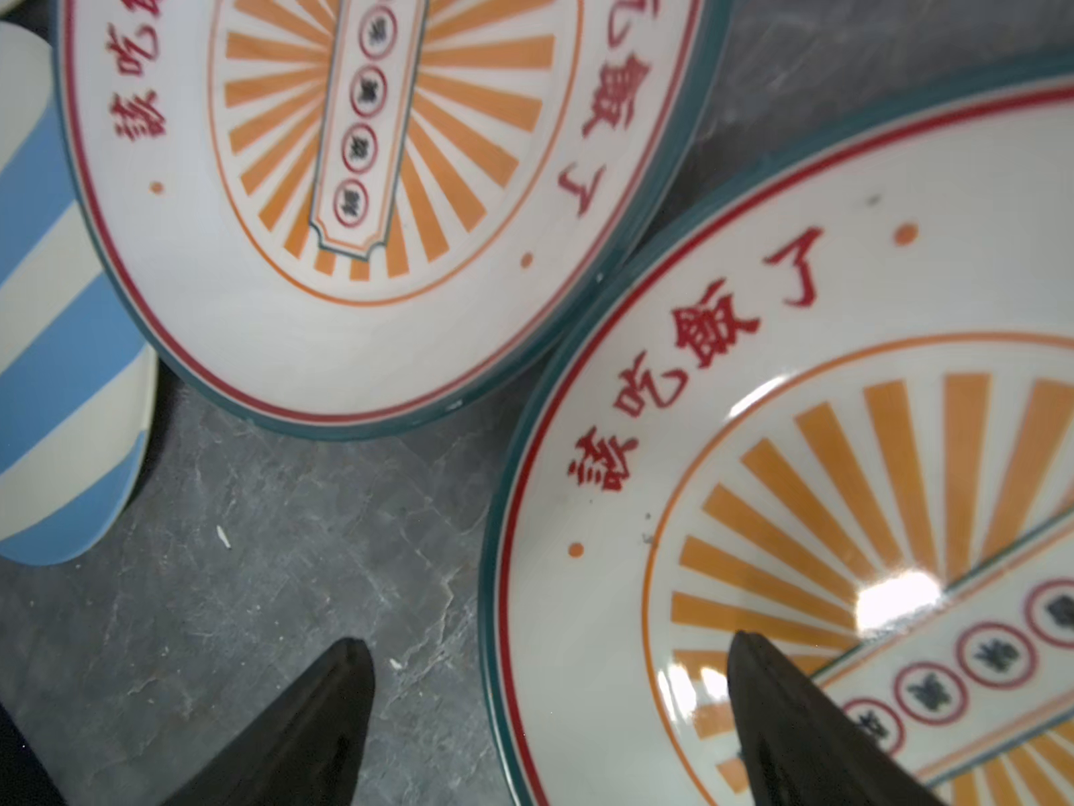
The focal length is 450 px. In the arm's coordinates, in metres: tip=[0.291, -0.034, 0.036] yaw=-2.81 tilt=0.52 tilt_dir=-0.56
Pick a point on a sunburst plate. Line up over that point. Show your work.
Sunburst plate: pixel (929, 231)
Spot straight below the gripper: (577, 615)
Gap right in the picture: about 0.068 m
Gap up in the picture: about 0.082 m
Picture right, in the arm's axes = (cos(yaw), sin(yaw)) = (cos(-2.81), sin(-2.81)) = (-0.946, -0.326)
Picture up, in the arm's axes = (-sin(yaw), cos(yaw)) = (0.326, -0.946)
Move = gap right * picture right + gap up * picture up = 0.068 * (-0.946, -0.326) + 0.082 * (0.326, -0.946) = (-0.038, -0.100) m
New position = tip + move = (0.291, -0.034) + (-0.038, -0.100) = (0.253, -0.134) m
Distance to move = sqrt((-0.038)^2 + (-0.100)^2) = 0.107 m
Already lined up (within 0.02 m)? 0.107 >= 0.02, so no
